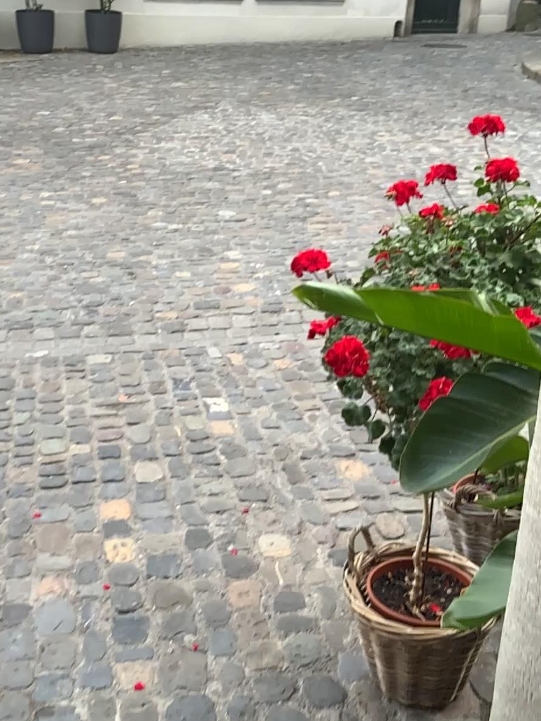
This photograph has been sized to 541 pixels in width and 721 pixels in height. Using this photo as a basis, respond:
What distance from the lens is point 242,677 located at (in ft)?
7.28

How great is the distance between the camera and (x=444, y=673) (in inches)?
82.4

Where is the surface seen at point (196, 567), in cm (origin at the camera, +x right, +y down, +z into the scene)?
(-20, 55, 261)

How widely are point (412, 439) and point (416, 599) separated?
827 mm

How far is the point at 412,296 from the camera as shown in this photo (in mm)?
1330

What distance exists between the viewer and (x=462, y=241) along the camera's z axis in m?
2.06

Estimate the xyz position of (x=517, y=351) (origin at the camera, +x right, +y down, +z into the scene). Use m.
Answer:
(0.32, -0.01, 1.29)

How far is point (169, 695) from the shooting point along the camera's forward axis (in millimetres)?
2156

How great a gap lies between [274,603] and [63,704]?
59 cm

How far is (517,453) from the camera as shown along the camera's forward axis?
5.70 feet

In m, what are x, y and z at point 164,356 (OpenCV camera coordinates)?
(-0.43, -0.02, 3.93)

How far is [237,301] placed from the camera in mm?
4471

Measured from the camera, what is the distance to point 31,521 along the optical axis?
279 cm

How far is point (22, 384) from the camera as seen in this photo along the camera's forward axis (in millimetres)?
3671

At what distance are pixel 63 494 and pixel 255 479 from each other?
1.94 ft
